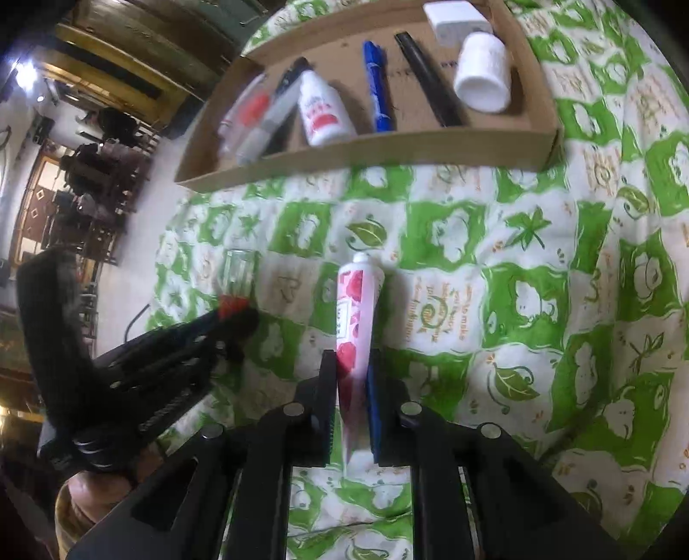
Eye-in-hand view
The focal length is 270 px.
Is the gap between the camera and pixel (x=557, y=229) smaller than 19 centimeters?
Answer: Yes.
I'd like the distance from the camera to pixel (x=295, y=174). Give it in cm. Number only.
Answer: 17.3
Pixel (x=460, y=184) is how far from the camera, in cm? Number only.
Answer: 12.3
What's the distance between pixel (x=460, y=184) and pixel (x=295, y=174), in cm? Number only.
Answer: 11.2
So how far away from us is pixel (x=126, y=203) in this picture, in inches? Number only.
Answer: 76.9
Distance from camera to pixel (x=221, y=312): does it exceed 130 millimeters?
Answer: Yes.
